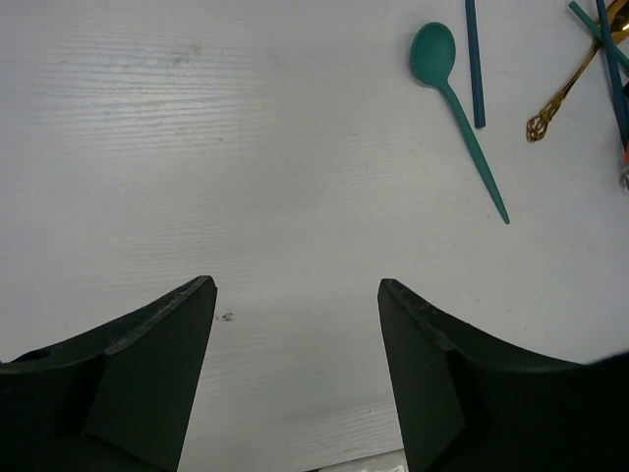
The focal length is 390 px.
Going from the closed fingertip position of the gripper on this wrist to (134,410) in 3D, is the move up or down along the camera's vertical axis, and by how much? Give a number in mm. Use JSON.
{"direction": "down", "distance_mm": 20}

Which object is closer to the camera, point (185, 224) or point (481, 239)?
point (185, 224)

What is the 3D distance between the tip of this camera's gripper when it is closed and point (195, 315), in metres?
0.040

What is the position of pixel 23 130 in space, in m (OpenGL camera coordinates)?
(-0.187, 0.073, -0.246)

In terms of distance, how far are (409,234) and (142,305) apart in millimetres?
210

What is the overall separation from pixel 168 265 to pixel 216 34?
166 mm

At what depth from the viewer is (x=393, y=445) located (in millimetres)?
325

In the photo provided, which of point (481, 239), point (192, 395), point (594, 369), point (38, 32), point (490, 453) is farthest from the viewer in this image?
point (481, 239)

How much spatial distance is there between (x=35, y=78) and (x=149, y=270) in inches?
5.67

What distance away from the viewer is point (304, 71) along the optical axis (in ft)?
0.928

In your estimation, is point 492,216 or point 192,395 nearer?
point 192,395

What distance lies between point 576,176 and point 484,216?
10.2 cm

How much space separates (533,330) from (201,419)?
29.6 centimetres

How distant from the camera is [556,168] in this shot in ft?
1.112

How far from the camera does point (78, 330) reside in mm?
263

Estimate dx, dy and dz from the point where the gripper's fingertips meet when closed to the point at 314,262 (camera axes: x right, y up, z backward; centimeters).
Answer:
(0.9, 0.2, -14.7)

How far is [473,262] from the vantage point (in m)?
0.327

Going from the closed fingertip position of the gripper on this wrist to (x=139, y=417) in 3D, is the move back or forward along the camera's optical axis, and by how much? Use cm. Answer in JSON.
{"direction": "back", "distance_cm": 6.3}

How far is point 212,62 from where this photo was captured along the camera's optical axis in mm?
269

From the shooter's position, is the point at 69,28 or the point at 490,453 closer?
the point at 490,453

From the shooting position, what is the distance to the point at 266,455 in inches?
11.82

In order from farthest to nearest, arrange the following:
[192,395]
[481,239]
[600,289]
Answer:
1. [600,289]
2. [481,239]
3. [192,395]

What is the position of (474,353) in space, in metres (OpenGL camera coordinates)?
(0.032, -0.022, -0.075)

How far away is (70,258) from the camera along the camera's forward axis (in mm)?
259

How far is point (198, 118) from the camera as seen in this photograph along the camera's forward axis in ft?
0.884

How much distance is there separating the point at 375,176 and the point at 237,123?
0.112 meters

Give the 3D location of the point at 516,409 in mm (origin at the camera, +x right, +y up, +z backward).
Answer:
(29, -23, -53)
